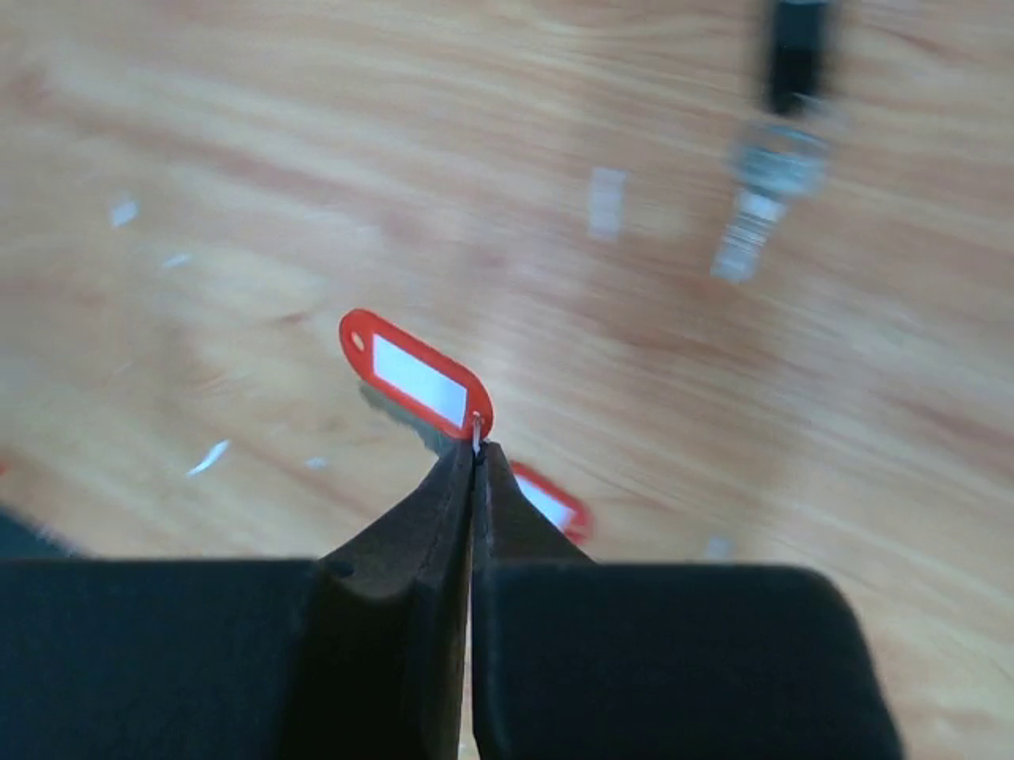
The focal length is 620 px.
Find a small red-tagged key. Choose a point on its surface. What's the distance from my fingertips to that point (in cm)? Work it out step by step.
Where the fingertips would meet: at (475, 457), depth ~ 14.9 cm
Small red-tagged key: at (567, 513), depth ~ 26.3 cm
Forward = object depth - fingertip depth = 26.3 - 14.9 = 11.4 cm
Right of the fingertips ~ 3.4 cm
Down from the fingertips ~ 3.9 cm
Total distance = sqrt(forward**2 + right**2 + down**2) = sqrt(11.4**2 + 3.4**2 + 3.9**2) = 12.5 cm
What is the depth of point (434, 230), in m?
0.26
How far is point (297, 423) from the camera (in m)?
0.31
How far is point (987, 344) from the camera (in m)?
0.20
